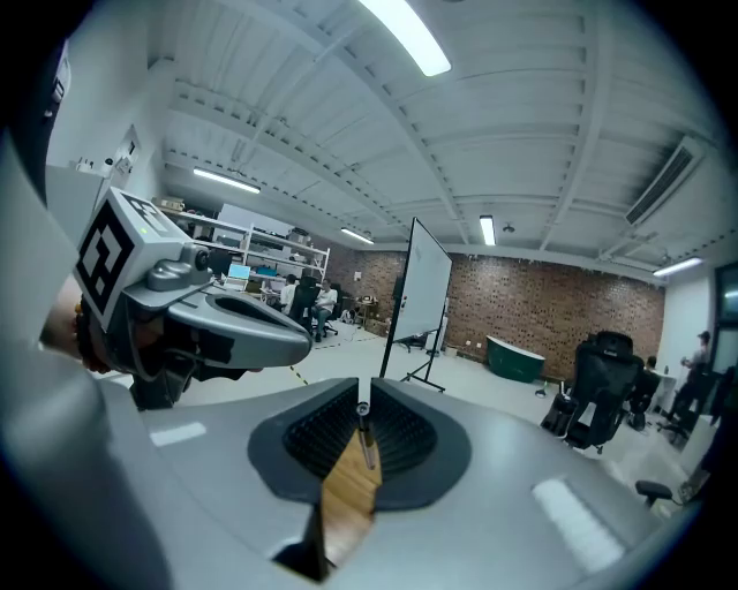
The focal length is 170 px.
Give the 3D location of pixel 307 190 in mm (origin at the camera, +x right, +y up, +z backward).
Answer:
(-1251, 2138, -3214)

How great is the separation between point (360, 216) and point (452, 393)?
4168 mm

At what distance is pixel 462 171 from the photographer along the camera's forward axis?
1884mm

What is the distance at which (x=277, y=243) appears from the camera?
3848 mm

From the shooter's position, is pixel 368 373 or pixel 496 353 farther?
pixel 496 353

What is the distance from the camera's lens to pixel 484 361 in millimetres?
3369

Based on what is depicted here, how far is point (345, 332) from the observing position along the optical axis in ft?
13.84

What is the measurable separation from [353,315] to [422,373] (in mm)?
3261

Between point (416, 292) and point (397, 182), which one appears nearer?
point (416, 292)

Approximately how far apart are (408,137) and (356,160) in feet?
3.33

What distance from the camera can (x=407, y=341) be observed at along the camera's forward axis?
405.6 centimetres

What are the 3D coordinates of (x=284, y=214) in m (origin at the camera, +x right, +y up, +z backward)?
(-2.091, 1.973, -3.922)

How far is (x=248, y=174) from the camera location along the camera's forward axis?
2.62m

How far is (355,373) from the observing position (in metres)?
2.29

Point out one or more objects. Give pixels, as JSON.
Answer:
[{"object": "thin grey pen", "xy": [366, 439]}]

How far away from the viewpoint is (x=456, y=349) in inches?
143.66

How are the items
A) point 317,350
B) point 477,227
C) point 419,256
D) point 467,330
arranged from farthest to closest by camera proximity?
point 467,330, point 477,227, point 317,350, point 419,256

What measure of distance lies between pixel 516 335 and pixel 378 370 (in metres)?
3.10
